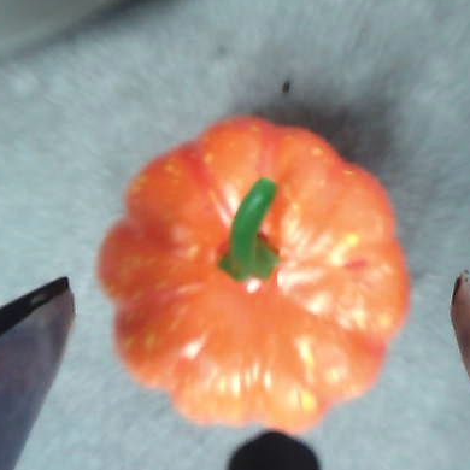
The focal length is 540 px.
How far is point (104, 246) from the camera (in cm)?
14.1
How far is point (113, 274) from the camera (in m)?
0.133
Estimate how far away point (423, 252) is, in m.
0.179
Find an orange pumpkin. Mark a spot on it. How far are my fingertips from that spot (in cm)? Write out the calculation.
Where the fingertips would meet: pixel (264, 292), depth ≈ 13.4 cm
Orange pumpkin: pixel (253, 274), depth ≈ 12.5 cm
Forward = object depth − fingertip depth = 12.5 − 13.4 = -0.9 cm
Right of the fingertips ≈ -0.3 cm
Down from the fingertips ≈ -0.6 cm
Distance = √(forward² + right² + down²) = √((-0.9)² + (-0.3)² + (-0.6)²) = 1.1 cm
